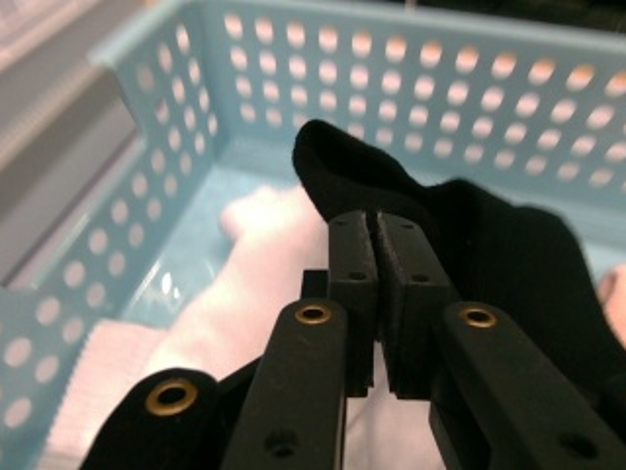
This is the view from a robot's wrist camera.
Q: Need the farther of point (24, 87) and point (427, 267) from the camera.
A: My answer is point (24, 87).
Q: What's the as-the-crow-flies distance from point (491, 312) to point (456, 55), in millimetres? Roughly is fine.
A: About 138 mm.
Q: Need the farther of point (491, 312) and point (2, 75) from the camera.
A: Point (2, 75) is the farther one.
